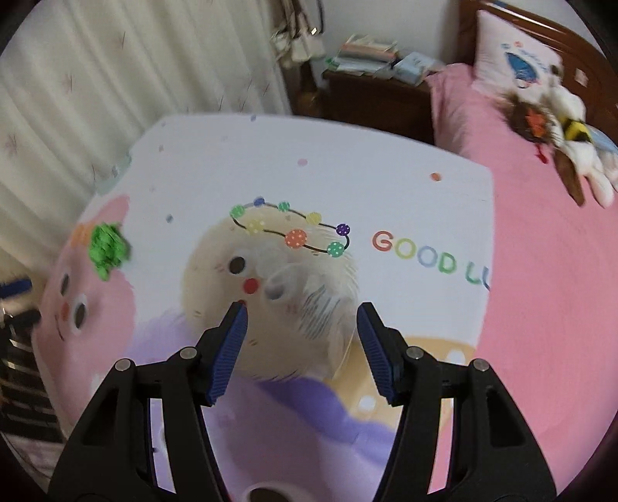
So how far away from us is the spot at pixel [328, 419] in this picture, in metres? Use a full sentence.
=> The range from the camera to the spot at pixel [328, 419] is 0.149 metres.
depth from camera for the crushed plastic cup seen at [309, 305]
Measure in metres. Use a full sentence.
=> From the viewpoint of this photo, the crushed plastic cup seen at [309, 305] is 0.197 metres away.
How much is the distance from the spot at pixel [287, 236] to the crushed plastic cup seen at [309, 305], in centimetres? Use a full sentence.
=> The 3D distance between the spot at pixel [287, 236] and the crushed plastic cup seen at [309, 305] comes to 7.3 centimetres.
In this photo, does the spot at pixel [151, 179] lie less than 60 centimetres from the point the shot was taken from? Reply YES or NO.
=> YES
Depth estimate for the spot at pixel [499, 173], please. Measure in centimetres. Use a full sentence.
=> From where the picture was taken, the spot at pixel [499, 173] is about 37.6 centimetres away.
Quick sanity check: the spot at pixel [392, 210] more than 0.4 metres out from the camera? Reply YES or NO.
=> NO
